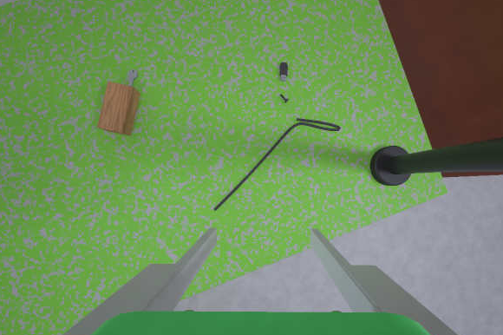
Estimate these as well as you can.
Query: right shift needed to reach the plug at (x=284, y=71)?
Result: yes
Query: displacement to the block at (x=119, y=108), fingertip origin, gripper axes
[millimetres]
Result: left 283 millimetres; up 173 millimetres; forward 234 millimetres
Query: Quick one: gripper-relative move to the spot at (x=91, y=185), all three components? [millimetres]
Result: left 355 millimetres; up 23 millimetres; forward 247 millimetres
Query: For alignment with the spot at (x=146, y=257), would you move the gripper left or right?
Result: left
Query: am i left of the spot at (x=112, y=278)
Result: no
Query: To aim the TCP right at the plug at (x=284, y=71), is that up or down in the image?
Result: up
